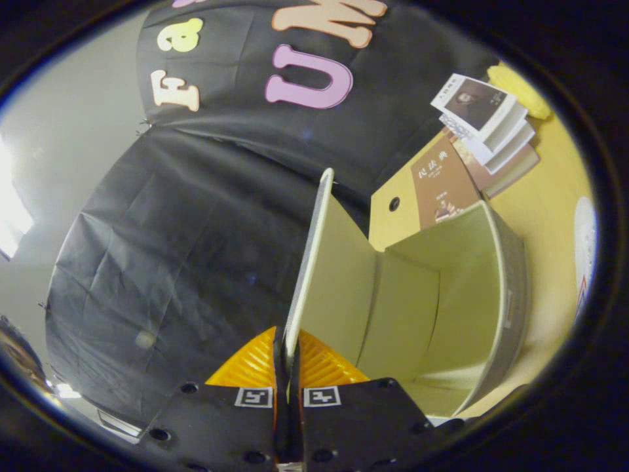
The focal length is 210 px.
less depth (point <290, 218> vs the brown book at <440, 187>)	brown book at <440, 187>
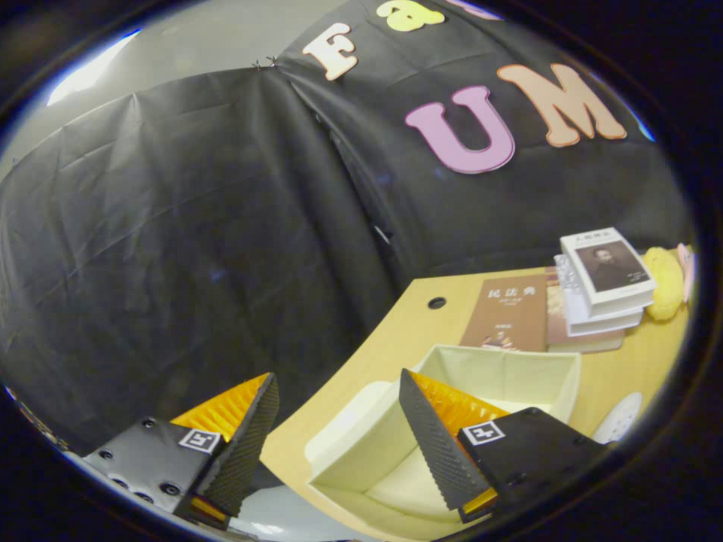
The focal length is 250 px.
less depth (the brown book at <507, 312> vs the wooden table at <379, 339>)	brown book
